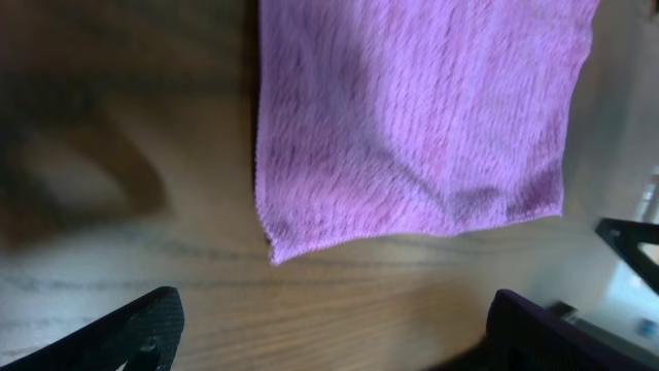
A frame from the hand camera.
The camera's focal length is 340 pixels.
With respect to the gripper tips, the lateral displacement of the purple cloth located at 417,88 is 4.7 centimeters right.
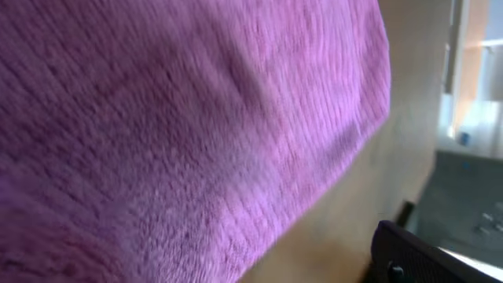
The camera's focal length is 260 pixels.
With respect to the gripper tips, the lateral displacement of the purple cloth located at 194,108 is 2.4 centimeters left.
